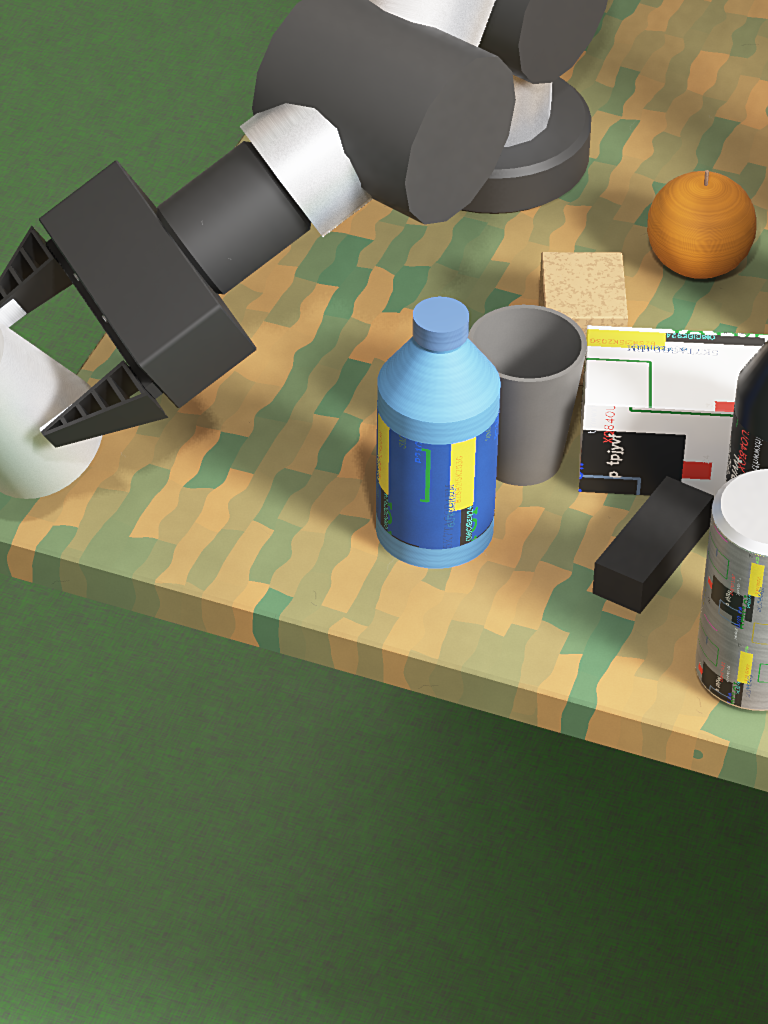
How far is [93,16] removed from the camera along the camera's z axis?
3551 millimetres

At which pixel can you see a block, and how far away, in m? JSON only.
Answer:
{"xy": [652, 544], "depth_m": 1.762}

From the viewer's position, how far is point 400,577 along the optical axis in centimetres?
177.5

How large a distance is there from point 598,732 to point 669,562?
4.41 inches

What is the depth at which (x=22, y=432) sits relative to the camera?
172.0 centimetres

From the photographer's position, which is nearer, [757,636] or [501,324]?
[757,636]

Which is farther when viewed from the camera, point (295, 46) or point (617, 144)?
point (617, 144)

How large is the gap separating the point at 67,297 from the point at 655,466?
57.95 inches

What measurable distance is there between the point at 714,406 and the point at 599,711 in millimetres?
194

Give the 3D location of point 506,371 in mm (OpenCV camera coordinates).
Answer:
(71, -81, 1834)

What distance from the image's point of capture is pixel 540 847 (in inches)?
105.09

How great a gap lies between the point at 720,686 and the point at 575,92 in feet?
1.677

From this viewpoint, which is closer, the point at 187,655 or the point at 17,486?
the point at 17,486

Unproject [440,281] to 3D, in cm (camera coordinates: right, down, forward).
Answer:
(3.5, -14.2, 196.6)

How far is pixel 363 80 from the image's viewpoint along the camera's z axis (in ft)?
5.521

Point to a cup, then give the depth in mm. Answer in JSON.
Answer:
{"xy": [532, 386], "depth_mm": 1767}

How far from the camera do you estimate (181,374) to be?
1707mm

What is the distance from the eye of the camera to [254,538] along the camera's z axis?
1.797 metres

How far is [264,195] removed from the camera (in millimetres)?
1704
